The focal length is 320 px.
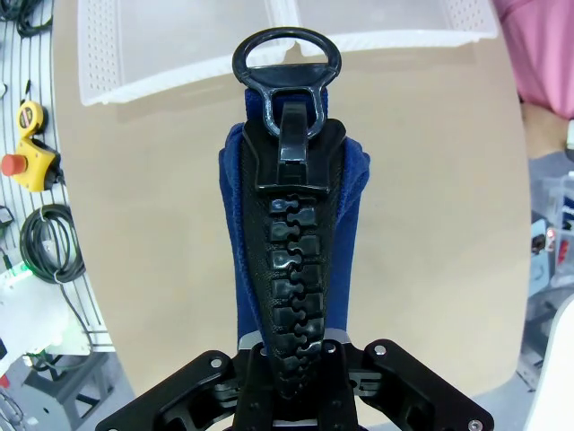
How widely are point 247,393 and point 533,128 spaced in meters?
0.532

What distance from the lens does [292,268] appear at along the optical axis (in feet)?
0.295

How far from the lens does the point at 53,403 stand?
956 millimetres

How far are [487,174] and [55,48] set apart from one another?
0.588 metres

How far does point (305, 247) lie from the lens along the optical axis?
0.090 metres

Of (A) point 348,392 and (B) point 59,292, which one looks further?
(B) point 59,292

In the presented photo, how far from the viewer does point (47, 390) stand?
975 mm

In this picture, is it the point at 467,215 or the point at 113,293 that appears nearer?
the point at 467,215

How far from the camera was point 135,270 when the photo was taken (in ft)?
1.224

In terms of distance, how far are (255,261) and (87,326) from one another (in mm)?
613

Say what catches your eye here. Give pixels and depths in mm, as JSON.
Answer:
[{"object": "pouch", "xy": [291, 233], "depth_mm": 90}]

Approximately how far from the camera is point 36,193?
48.9 cm

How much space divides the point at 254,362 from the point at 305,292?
3.1cm

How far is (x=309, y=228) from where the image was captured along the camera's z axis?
0.091 metres

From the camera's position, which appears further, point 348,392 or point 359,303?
point 359,303

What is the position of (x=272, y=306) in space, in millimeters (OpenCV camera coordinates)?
(-4, 24, 90)

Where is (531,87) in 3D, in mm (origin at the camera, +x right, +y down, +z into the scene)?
(375, -206, 370)

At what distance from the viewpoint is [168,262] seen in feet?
1.213
